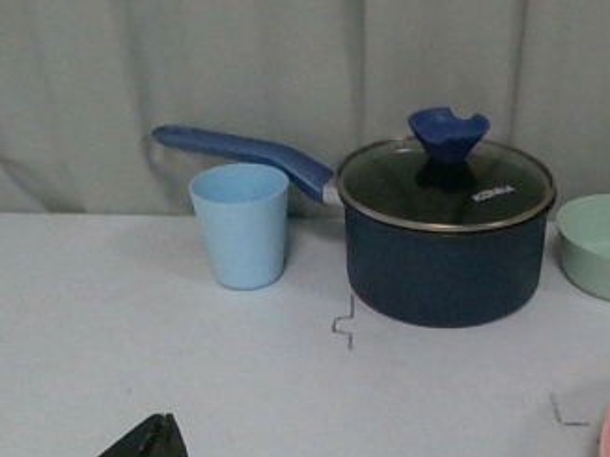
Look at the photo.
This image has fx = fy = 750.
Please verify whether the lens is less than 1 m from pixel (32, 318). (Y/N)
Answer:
Y
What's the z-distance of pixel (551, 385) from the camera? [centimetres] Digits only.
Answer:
48.4
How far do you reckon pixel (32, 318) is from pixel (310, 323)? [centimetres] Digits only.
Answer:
21.2
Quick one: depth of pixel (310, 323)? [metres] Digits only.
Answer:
0.565
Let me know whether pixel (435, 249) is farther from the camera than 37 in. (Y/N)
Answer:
N
